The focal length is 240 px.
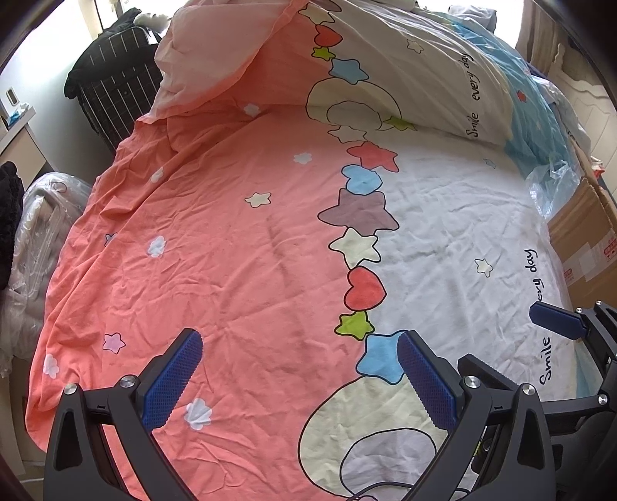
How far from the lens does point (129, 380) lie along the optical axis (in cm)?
6.3

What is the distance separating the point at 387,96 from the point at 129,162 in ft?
1.56

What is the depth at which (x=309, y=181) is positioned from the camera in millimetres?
309

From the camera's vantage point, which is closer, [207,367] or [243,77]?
[207,367]

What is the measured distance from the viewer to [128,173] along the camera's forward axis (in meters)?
0.31

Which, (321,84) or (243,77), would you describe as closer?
(243,77)

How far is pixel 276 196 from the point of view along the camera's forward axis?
0.30m

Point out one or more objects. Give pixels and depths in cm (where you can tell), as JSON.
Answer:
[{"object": "bed sheet", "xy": [231, 251], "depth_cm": 26.3}, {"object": "folded duvet", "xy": [405, 58]}, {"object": "dark striped suitcase", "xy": [115, 89]}]

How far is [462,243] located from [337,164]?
20.9cm

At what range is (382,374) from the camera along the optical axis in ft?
0.65

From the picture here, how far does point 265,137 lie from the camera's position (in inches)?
14.01

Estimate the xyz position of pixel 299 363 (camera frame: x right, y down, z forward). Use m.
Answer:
(0.000, 0.092, 0.207)

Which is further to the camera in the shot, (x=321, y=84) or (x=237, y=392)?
(x=321, y=84)

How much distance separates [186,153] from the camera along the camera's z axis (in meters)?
0.32

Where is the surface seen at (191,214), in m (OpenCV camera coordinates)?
(-0.146, -0.067, 0.291)

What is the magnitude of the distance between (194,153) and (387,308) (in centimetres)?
35.9

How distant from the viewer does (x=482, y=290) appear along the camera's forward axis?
227 millimetres

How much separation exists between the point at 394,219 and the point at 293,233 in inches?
5.04
